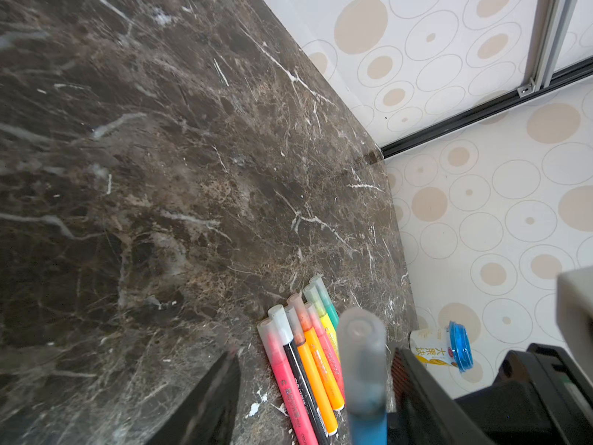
From the camera's point of view, which is nearer: the spot at pixel (x=540, y=270) or the spot at pixel (x=297, y=417)?

The spot at pixel (x=297, y=417) is nearer.

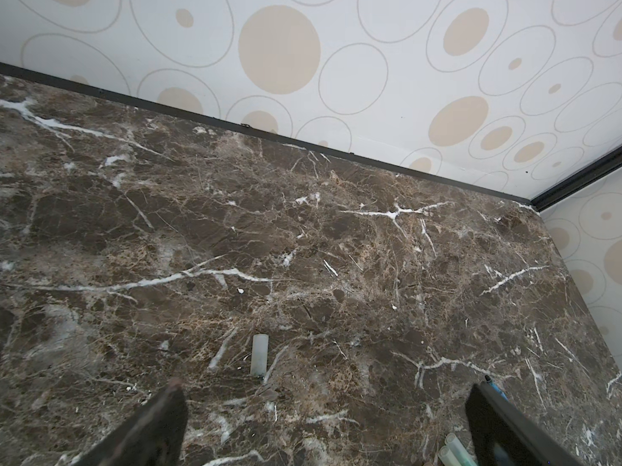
From the camera's point of view, which is nearer: the spot at pixel (x=73, y=425) or the spot at pixel (x=550, y=309)?

The spot at pixel (x=73, y=425) is nearer.

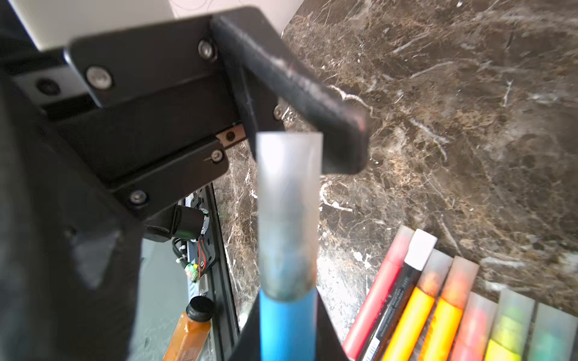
From the camera's point of view, which is nearer: the spot at pixel (x=526, y=234) or the spot at pixel (x=429, y=202)?

The spot at pixel (x=526, y=234) is nearer.

